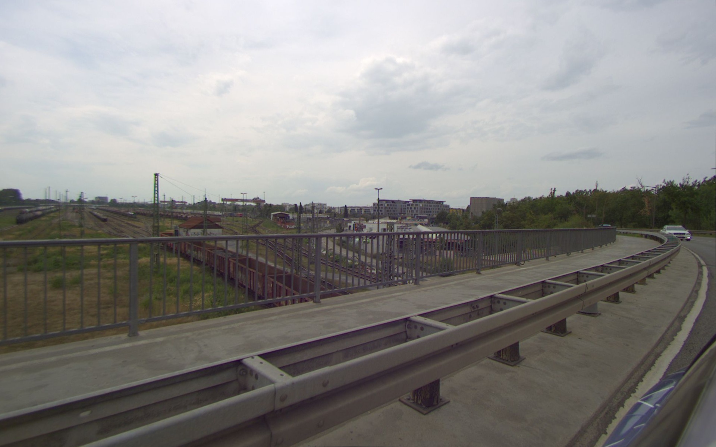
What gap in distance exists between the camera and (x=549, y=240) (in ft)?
38.7

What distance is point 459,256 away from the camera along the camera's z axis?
7943 millimetres

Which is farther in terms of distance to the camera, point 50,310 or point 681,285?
point 50,310

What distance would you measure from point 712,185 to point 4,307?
319 ft

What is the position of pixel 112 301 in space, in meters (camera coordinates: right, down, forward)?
(-24.94, 8.19, 38.38)

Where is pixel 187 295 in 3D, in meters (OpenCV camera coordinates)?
(-16.54, 7.37, 37.03)

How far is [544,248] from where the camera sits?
1134 centimetres

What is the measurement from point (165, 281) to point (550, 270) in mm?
47340

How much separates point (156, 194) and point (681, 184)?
76.5 meters

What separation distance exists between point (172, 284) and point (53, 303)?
10793 millimetres

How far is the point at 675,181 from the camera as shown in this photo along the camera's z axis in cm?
5581

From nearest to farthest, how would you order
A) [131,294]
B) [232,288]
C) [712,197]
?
[131,294] → [232,288] → [712,197]

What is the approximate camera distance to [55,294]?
40849 mm

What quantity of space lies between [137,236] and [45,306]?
141 feet

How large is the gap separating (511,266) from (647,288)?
115 inches

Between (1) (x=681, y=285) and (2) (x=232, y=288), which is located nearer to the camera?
(1) (x=681, y=285)

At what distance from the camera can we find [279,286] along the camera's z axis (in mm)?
34395

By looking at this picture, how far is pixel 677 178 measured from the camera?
5556 cm

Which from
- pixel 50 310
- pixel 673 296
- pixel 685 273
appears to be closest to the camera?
pixel 673 296

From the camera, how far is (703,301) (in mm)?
6748

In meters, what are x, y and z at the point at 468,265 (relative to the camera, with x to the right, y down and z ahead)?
(2.57, 0.99, 8.21)

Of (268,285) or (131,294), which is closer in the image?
(268,285)

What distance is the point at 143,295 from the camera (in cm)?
4079
